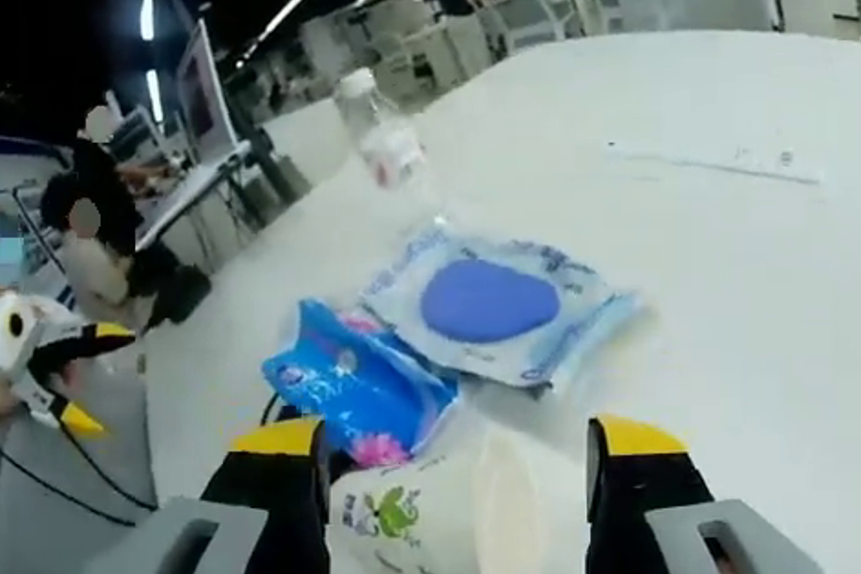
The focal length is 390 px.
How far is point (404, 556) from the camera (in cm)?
11.5
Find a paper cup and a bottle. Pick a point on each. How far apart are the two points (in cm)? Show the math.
Paper cup: at (454, 516), depth ≈ 11.3 cm
Bottle: at (384, 139), depth ≈ 33.4 cm
Difference across the image ≈ 20.1 cm
Depth difference = 33.4 - 11.3 = 22.1 cm
Total distance = sqrt(difference across the image^2 + depth difference^2) = sqrt(20.1^2 + 22.1^2) = 29.9 cm
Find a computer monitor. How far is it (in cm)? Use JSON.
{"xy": [211, 130], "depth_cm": 61.1}
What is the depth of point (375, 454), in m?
0.19
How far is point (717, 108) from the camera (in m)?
0.37
